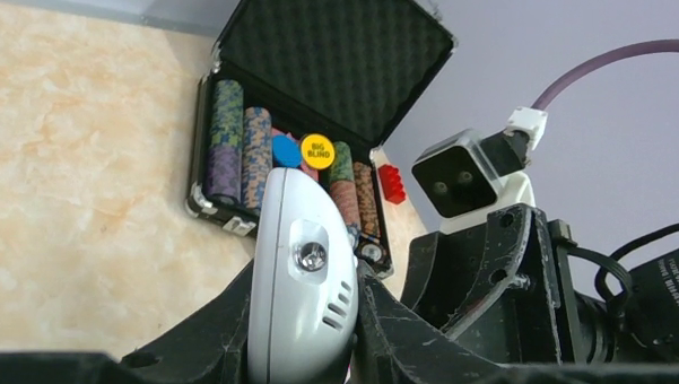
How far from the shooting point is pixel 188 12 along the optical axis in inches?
26.74

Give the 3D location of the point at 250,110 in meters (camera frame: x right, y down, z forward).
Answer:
(-0.113, -0.102, 0.611)

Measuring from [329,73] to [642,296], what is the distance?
51.0 centimetres

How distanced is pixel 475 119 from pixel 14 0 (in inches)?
26.36

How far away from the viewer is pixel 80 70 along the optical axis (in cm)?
50.6

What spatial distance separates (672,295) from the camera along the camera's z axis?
0.834ft

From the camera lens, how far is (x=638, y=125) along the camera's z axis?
70.4 cm

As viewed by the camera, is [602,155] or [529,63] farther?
[529,63]

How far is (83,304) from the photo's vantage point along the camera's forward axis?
1.273 ft

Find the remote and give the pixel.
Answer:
[302, 219]

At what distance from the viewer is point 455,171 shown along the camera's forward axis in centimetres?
28.6

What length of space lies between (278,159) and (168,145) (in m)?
0.143

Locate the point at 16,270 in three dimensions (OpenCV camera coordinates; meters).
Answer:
(-0.255, 0.062, 0.365)

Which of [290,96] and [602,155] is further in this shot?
[602,155]

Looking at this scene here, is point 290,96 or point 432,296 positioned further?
point 290,96

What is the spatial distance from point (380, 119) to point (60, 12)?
448 millimetres

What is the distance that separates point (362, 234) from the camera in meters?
0.654

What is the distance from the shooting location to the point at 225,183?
0.509 meters
